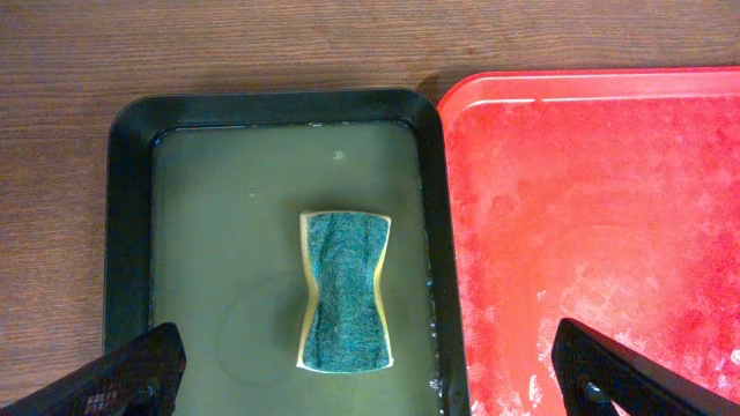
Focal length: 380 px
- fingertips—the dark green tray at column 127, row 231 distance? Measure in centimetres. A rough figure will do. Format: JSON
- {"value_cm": 18}
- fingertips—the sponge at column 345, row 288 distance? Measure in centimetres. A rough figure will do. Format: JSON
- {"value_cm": 12}
